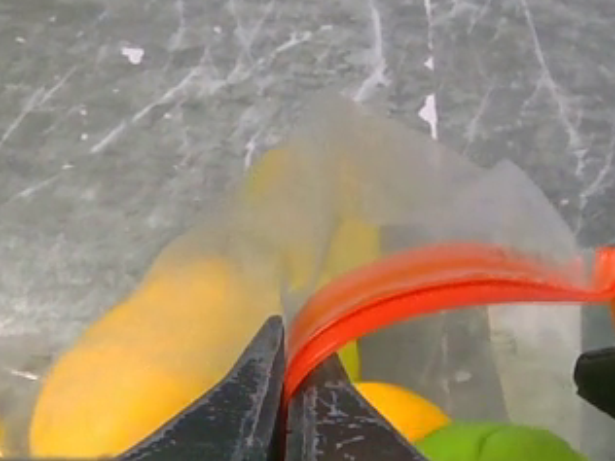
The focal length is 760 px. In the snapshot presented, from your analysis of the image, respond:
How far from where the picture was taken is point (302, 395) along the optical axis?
0.358 feet

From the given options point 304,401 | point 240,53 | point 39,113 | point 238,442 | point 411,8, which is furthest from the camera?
point 411,8

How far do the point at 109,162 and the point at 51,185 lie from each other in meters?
0.033

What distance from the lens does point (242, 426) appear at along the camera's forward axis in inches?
3.60

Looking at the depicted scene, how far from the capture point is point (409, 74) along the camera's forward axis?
471 millimetres

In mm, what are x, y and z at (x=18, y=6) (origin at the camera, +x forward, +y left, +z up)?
(448, 168, 130)

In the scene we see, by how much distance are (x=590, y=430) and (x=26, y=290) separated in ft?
0.962

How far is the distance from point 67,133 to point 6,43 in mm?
69

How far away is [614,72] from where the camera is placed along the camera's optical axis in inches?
19.61

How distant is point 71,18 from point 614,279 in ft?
1.194

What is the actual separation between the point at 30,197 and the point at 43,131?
0.041 meters

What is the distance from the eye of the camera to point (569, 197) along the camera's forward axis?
44.9 centimetres

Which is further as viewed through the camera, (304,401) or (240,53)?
(240,53)

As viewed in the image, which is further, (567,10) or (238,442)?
(567,10)

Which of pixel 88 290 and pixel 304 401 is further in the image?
pixel 88 290

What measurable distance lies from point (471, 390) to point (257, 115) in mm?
193

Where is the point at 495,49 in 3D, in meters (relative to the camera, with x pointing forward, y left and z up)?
(0.491, -0.122, 0.117)

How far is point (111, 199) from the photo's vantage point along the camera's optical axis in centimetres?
40.3

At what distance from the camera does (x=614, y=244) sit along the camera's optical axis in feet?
1.433

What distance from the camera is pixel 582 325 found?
0.412m

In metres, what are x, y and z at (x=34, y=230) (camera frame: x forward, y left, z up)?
(0.389, 0.138, 0.000)

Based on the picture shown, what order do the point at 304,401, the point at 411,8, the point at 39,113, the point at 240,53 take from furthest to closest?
the point at 411,8
the point at 240,53
the point at 39,113
the point at 304,401

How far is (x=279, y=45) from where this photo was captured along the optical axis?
1.526 feet
